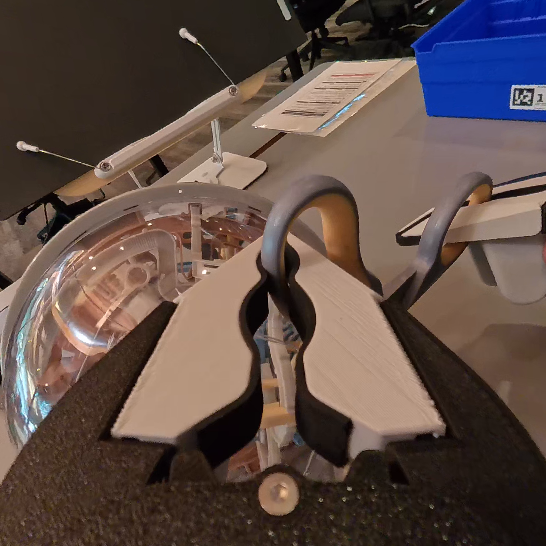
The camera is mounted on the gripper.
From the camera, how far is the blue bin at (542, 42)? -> 36.0cm
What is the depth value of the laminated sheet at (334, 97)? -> 68.9cm
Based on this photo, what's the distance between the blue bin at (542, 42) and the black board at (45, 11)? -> 54.0cm
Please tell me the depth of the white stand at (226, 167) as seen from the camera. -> 63.4cm
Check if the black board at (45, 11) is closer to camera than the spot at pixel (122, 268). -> No
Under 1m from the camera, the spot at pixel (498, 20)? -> Yes
